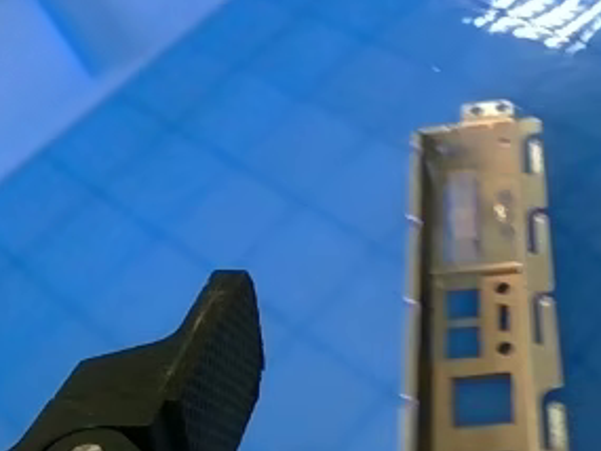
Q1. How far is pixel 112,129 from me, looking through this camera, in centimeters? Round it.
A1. Approx. 32 cm.

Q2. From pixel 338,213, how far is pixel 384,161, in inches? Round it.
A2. Approx. 1 in.

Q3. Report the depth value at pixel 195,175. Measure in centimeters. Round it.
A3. Approx. 30 cm.

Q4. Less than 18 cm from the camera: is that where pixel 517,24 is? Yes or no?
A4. No.

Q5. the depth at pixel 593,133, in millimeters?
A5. Approx. 261 mm.

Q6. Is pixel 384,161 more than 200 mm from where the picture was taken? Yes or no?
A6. Yes.

